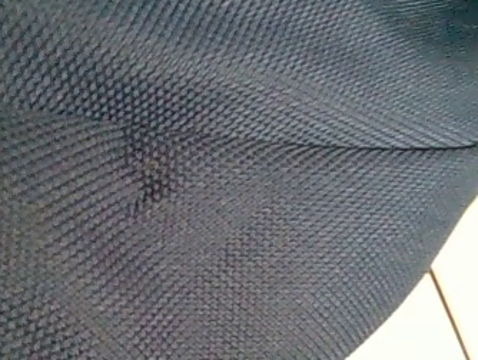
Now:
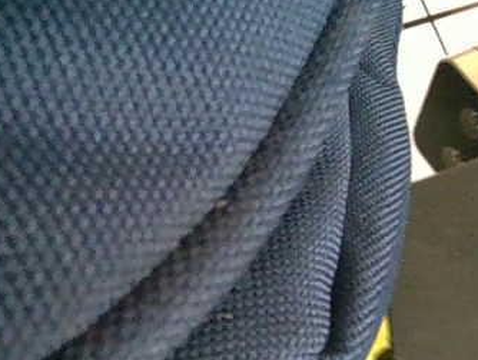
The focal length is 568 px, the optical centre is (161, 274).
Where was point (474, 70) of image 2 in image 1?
out of view
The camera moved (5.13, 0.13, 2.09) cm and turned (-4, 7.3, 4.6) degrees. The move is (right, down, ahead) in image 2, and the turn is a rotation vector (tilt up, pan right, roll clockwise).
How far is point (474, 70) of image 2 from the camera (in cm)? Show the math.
In image 1: out of view, so can't triangulate
Depth by eye ≈ 16.6 cm
